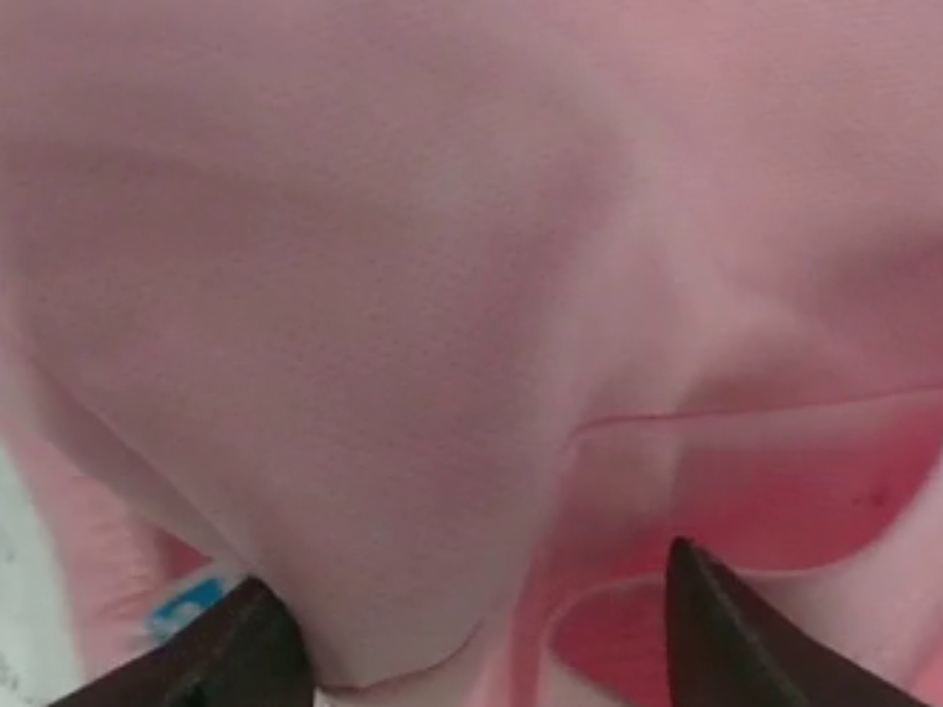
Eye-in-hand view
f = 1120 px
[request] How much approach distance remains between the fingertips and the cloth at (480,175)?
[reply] 34 millimetres along the approach axis.
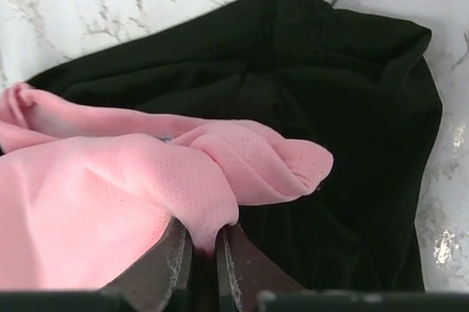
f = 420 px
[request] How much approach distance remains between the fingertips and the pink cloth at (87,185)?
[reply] 24 millimetres along the approach axis.
